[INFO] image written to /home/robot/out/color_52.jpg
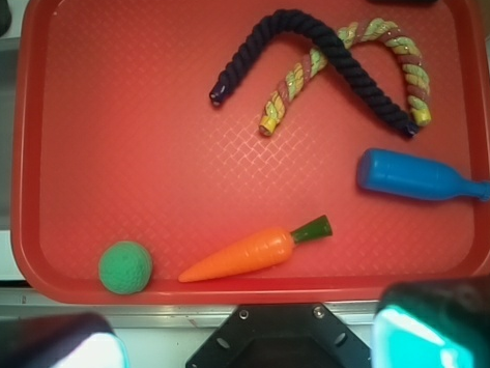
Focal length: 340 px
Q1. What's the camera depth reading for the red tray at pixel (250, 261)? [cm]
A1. Approx. 26.4 centimeters

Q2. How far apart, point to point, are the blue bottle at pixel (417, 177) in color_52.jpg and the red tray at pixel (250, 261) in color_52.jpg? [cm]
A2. Approx. 14.5 centimeters

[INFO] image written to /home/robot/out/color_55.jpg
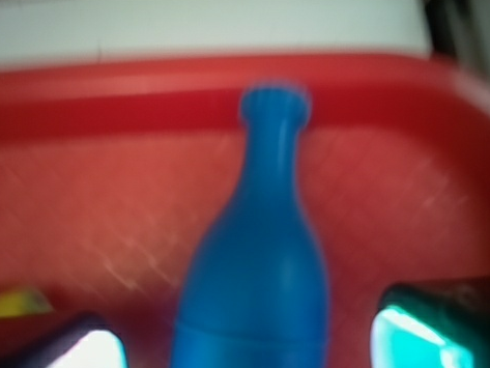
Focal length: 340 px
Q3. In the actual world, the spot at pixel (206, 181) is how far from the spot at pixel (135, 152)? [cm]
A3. Approx. 2.1 centimeters

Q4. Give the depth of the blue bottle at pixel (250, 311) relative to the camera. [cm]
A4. Approx. 6.6 centimeters

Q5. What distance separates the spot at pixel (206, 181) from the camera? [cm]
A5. Approx. 9.5 centimeters

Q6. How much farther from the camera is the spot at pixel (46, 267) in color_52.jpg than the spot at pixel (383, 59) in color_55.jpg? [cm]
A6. 18.5 centimeters

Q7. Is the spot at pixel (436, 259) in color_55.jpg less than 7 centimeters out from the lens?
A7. Nope

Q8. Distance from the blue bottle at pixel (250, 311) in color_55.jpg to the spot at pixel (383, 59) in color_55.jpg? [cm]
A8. Approx. 7.5 centimeters

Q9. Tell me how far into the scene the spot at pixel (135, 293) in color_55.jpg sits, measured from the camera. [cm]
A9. Approx. 8.8 centimeters

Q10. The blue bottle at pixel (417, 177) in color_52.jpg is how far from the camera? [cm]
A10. Approx. 26.1 centimeters

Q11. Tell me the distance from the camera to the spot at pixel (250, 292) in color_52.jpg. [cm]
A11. Approx. 26.5 centimeters

